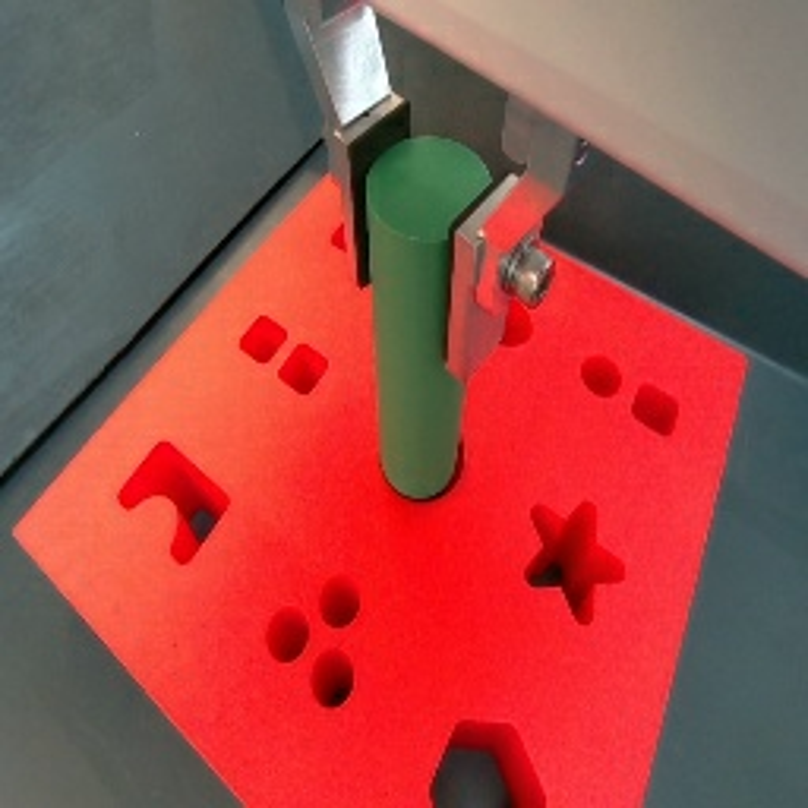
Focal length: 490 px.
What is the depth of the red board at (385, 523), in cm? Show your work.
Physical size ≈ 23.9 cm
Opposite edges: (99, 435), (687, 617)
Size in the image = √((687 − 99)² + (617 − 435)²) = 616 px
Depth = focal length × physical size ÷ size in the image = 490 × 23.9 ÷ 616 = 19.0 cm
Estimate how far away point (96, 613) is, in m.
0.176
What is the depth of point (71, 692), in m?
0.211
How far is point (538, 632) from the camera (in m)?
0.173
